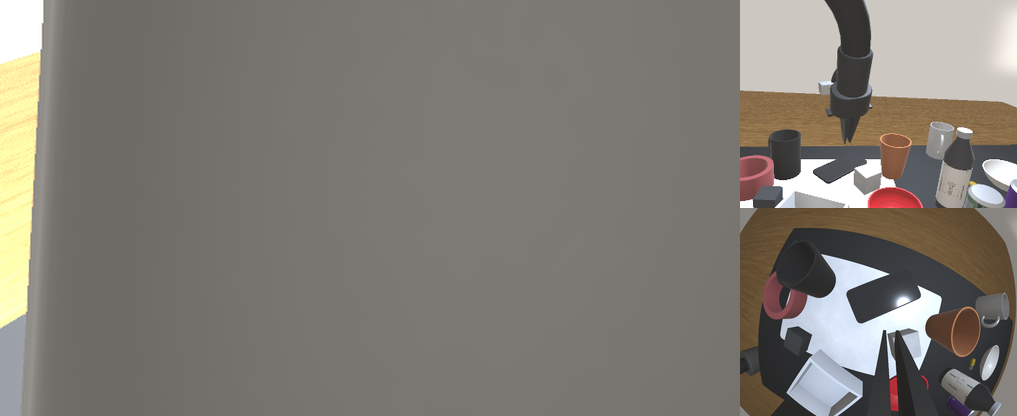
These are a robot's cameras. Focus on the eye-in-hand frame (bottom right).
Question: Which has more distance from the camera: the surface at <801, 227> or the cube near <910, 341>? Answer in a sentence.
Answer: Seen from the camera, of the cube near <910, 341> and the surface at <801, 227> the further one is the surface at <801, 227>.

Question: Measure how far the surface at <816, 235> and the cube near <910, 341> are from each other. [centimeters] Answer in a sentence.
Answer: The cube near <910, 341> lies at a distance from the surface at <816, 235> of about 32.5 centimeters.

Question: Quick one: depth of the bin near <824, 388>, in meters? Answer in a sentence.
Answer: Relative to the camera, the bin near <824, 388> sits at a depth of 0.200 meters.

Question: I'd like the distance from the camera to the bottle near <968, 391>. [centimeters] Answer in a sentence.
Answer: The distance between the lens and the bottle near <968, 391> is 13.5 centimeters.

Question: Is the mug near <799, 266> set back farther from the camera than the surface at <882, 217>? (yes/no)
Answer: No

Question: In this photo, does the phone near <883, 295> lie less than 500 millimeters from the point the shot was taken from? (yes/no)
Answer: Yes

